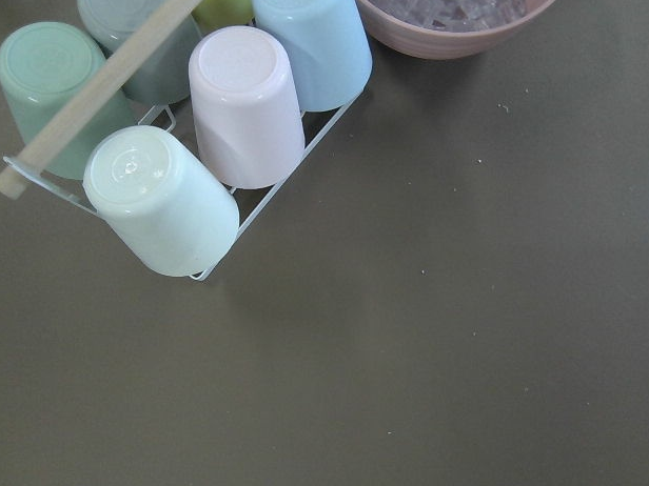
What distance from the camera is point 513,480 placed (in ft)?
1.27

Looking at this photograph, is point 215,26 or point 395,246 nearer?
point 215,26

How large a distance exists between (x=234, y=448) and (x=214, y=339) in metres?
0.09

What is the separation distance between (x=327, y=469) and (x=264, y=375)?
0.09 m

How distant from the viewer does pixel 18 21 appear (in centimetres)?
45.9

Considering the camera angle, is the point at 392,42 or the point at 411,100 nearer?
the point at 392,42

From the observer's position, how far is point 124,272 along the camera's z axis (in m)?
0.42

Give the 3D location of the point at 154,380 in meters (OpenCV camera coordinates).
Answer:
(-0.140, 0.113, 0.402)

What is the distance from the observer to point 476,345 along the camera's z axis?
1.325 ft

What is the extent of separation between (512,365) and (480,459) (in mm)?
79

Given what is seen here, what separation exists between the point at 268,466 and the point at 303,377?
0.246 ft

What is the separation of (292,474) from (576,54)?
1.455 feet

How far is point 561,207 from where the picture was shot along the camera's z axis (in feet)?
1.39

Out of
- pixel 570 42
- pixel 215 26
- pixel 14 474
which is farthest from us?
pixel 570 42

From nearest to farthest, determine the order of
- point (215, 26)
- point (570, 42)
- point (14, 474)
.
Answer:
point (215, 26) → point (14, 474) → point (570, 42)

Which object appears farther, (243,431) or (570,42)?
(570,42)

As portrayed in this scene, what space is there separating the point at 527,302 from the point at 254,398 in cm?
24.0

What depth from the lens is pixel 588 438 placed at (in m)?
0.39

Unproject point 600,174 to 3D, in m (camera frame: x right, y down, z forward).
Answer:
(0.241, -0.060, 0.427)

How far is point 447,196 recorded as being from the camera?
425 mm

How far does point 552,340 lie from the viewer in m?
0.40

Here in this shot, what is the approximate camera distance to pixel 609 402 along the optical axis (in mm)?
395

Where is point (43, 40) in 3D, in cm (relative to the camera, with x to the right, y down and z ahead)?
(-16.1, -11.7, 28.2)
